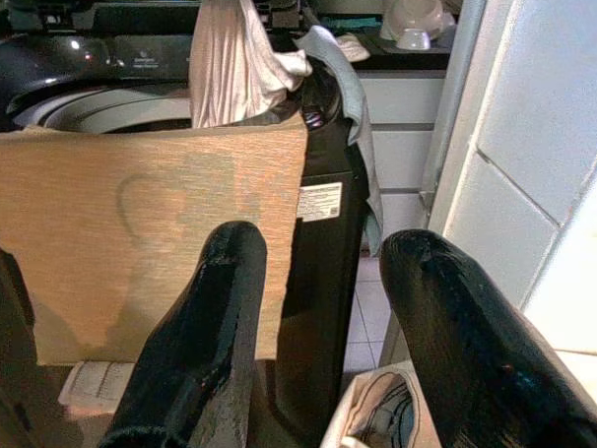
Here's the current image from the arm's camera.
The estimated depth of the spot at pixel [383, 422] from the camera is 0.298 m.
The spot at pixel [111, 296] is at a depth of 0.476 m.
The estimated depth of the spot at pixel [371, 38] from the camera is 1.067 m.
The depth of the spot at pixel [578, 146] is 0.233 m.
